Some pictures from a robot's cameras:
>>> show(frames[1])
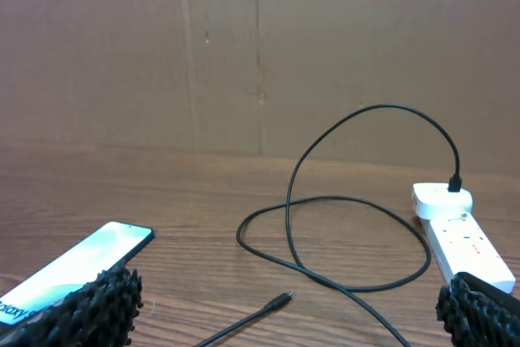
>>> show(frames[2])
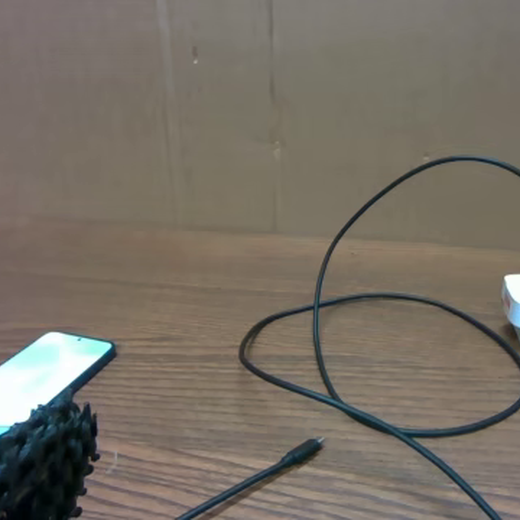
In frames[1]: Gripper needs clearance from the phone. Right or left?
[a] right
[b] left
[a]
